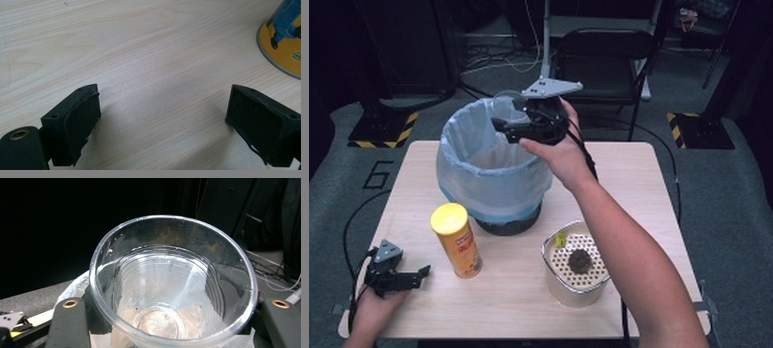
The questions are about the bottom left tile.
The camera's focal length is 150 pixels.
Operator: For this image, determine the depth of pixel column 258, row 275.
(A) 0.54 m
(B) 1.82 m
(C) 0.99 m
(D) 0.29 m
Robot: (B)
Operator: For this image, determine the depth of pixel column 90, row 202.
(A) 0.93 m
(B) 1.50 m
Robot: (A)
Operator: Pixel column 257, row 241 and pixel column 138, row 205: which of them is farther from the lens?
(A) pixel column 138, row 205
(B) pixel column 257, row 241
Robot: (B)
